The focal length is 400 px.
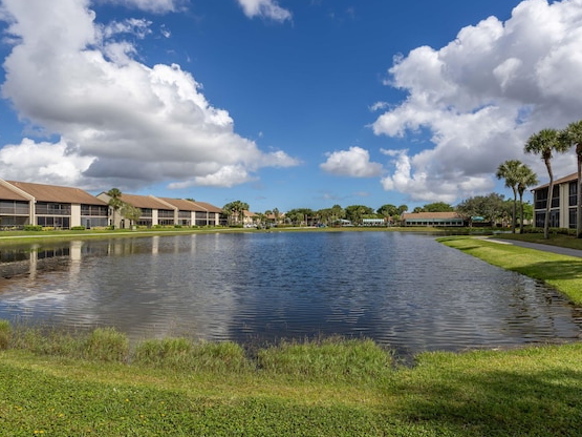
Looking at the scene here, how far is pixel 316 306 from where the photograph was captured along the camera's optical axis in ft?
51.4

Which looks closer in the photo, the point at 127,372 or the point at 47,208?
the point at 127,372

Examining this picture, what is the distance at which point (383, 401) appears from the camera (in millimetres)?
6070

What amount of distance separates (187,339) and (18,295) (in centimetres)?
1141

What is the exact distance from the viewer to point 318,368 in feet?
26.6

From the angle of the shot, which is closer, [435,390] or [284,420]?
[284,420]

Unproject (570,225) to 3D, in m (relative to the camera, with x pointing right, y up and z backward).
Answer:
(38.92, -0.99, -55.46)

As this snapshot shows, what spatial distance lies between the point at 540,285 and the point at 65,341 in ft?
66.8

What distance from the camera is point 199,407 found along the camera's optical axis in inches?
224

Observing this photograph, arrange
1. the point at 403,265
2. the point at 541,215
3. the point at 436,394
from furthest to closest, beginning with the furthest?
the point at 541,215 → the point at 403,265 → the point at 436,394

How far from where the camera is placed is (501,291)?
18.3 meters

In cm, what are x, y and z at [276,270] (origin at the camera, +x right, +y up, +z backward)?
(-99, -351, -2673)

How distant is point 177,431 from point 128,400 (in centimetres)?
128

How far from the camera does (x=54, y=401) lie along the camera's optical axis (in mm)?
5798

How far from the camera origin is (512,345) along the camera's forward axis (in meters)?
10.3

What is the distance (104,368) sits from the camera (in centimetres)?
771

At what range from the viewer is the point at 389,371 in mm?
7845

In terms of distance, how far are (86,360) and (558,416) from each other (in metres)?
8.48

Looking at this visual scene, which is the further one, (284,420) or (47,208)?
(47,208)

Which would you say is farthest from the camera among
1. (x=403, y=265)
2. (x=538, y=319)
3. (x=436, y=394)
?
(x=403, y=265)

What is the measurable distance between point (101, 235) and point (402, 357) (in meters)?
64.6

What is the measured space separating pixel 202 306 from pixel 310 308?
418 cm

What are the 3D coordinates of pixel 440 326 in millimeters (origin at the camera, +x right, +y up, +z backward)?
(4681, -3365, -12424)
